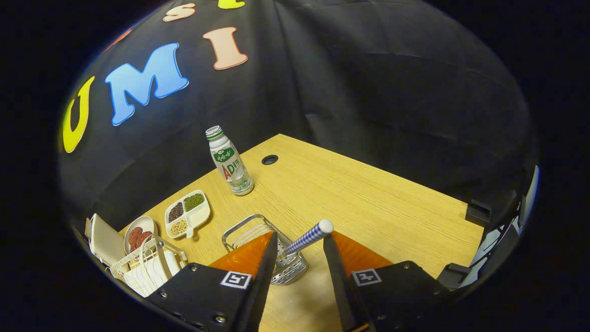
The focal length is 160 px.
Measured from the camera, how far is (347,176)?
373 mm

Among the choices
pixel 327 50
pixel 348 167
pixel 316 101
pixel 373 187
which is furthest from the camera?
pixel 316 101

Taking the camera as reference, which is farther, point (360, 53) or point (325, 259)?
point (360, 53)

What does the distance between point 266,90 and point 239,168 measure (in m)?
0.58

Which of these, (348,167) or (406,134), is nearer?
(348,167)

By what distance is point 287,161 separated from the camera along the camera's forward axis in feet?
1.61

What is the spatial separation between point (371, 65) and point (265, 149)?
579 mm

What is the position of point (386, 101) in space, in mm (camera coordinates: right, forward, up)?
(365, 545, 302)

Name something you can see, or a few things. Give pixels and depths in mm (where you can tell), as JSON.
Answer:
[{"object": "spoon", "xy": [307, 237]}, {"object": "small bottle", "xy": [229, 162], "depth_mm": 331}, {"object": "metal wire basket", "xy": [242, 229]}, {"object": "white wire dish rack", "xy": [145, 263]}, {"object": "table", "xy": [377, 203], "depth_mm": 281}]

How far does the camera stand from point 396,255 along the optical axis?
18.0cm

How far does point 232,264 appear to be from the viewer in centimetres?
8.0

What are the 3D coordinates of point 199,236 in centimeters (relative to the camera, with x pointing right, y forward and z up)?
(-22.0, 29.7, -18.2)

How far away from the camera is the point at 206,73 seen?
0.52 metres

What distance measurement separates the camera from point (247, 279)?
61mm

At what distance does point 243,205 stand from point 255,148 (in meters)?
0.33

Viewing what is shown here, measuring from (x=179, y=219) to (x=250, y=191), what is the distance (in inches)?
8.70

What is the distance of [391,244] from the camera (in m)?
0.20

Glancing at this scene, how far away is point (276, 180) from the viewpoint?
1.382 ft
